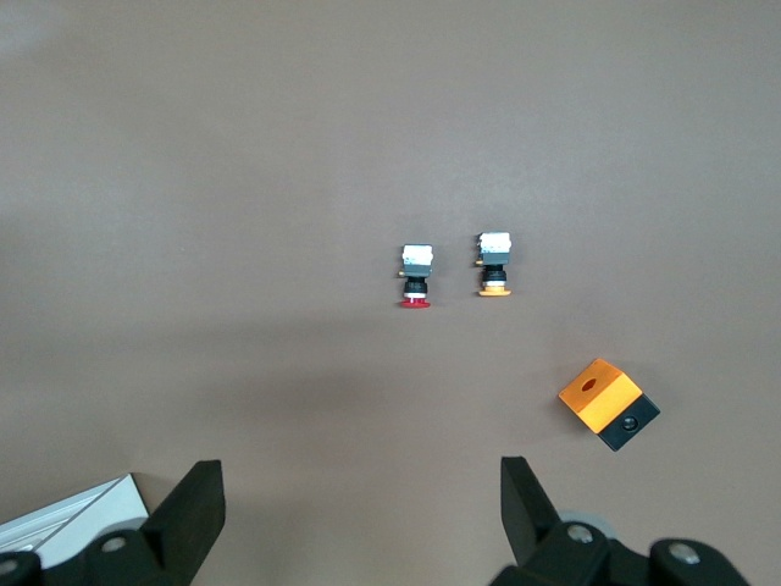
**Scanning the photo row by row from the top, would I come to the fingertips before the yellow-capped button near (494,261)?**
no

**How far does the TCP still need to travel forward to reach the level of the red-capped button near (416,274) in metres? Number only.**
0.415

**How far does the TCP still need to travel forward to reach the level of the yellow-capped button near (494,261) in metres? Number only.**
0.411

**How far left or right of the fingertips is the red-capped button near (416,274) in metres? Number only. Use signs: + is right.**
0.043

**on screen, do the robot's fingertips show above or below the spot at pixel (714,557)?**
above

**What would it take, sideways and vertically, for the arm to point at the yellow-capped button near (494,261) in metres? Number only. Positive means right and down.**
[0.136, -0.052]

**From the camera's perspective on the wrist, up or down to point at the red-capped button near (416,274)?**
up

